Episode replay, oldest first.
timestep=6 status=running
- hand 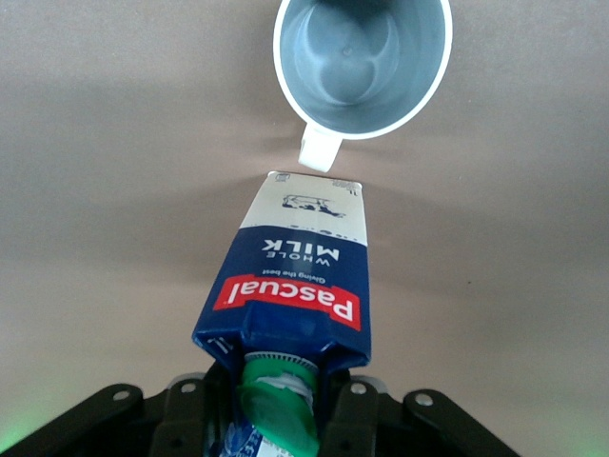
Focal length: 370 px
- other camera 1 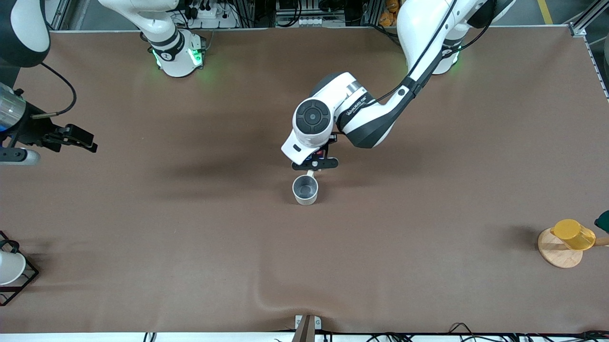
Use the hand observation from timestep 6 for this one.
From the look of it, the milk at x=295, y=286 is 0.142 meters from the camera.
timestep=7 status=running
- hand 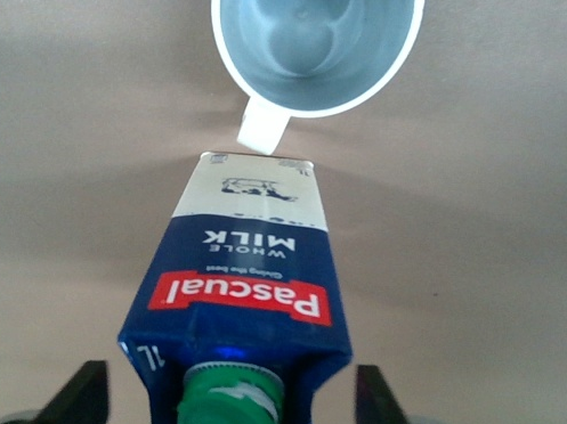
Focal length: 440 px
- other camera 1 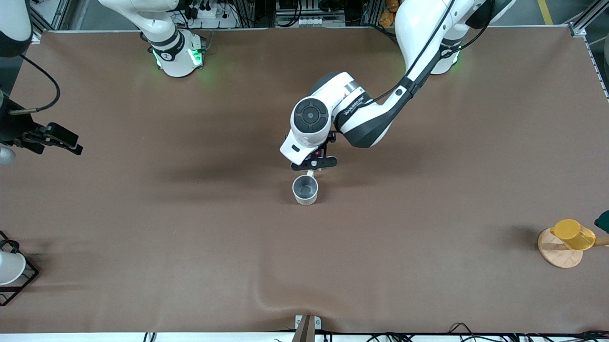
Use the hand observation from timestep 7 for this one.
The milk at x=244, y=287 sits 0.140 meters from the camera.
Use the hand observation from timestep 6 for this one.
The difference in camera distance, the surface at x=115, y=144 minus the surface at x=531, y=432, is -0.122 meters.
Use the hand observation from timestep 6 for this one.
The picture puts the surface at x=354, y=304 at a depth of 0.140 meters.
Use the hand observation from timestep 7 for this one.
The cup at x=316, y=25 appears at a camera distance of 0.254 meters.
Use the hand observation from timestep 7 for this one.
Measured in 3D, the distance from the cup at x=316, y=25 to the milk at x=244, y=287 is 0.175 meters.
